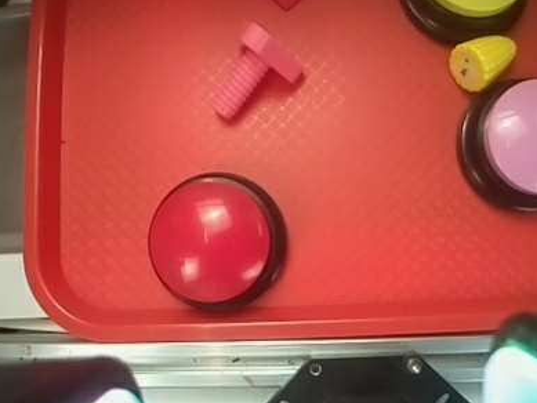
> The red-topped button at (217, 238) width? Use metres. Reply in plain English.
To fit around the red-topped button at (217, 238), the fingers should spread 0.079 m.
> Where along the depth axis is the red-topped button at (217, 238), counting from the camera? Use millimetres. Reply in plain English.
The estimated depth of the red-topped button at (217, 238) from the camera is 257 mm.
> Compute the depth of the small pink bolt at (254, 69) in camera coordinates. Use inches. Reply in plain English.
The camera sees the small pink bolt at (254, 69) at a depth of 11.2 in.
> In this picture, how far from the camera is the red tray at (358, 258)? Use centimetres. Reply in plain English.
The z-distance from the camera to the red tray at (358, 258) is 29.4 cm.
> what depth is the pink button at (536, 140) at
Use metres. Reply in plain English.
The pink button at (536, 140) lies at roughly 0.271 m from the camera.
